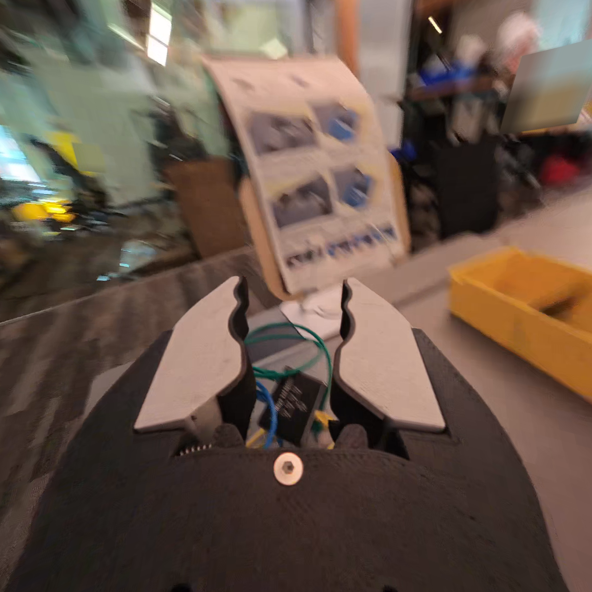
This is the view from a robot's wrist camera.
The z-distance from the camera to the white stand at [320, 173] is 45.2 centimetres.
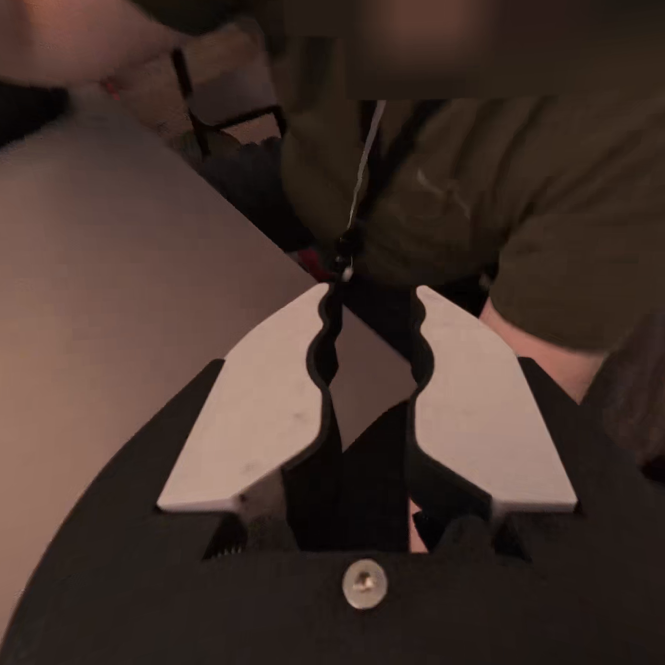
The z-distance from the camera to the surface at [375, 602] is 5.2 centimetres.
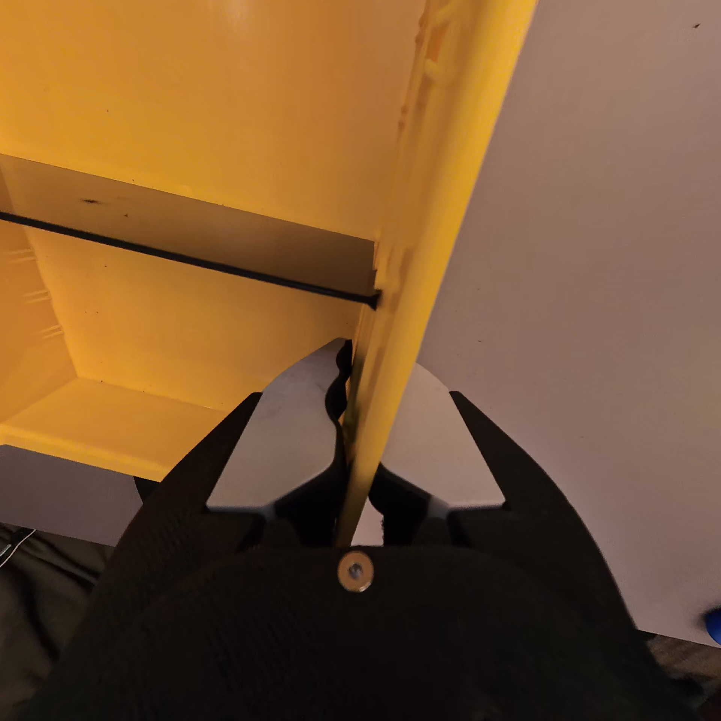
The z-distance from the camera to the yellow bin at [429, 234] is 5.4 centimetres.
